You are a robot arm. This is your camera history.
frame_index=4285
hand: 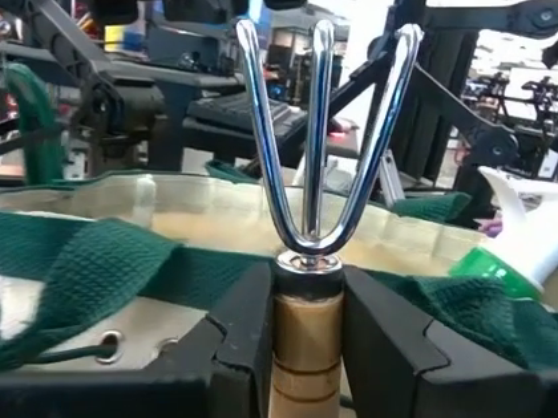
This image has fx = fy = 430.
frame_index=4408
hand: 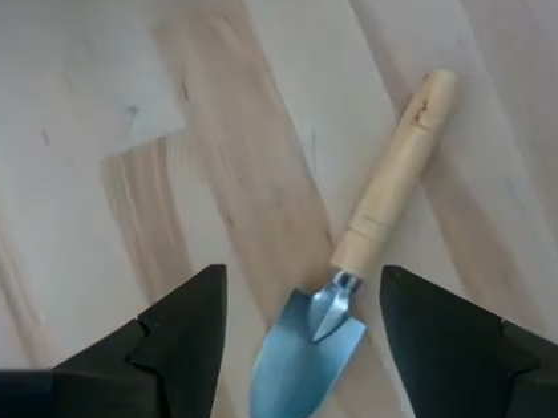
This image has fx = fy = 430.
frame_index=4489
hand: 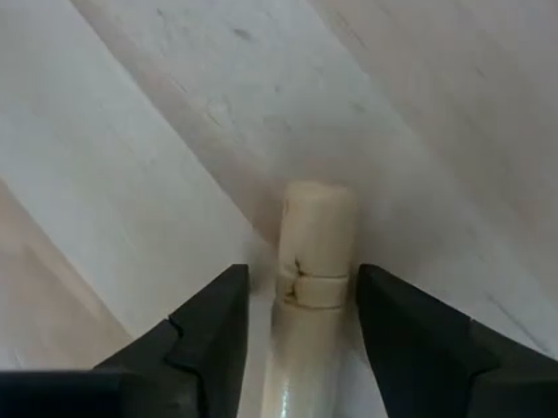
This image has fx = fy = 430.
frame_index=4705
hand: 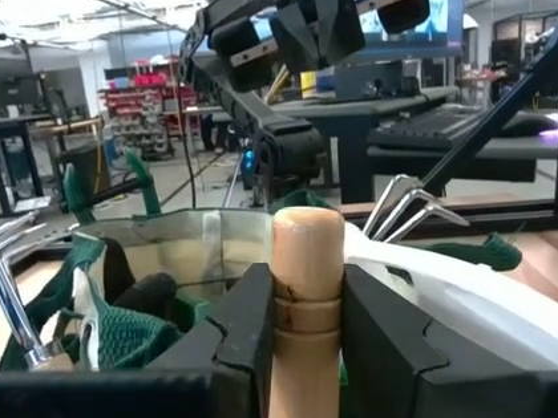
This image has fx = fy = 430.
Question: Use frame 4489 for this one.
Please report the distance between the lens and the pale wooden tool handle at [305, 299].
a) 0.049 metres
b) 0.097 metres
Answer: b

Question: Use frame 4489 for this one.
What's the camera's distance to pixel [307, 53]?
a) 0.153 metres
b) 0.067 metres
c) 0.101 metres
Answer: c

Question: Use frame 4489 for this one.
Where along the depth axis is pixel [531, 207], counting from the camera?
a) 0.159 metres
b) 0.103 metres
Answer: b

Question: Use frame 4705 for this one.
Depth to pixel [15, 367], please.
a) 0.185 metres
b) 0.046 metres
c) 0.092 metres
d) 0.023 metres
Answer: a

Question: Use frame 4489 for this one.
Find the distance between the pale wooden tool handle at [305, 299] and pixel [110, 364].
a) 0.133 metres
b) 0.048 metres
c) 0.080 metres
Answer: b

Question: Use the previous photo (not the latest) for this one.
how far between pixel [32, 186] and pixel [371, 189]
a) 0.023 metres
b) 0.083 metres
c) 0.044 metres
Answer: b

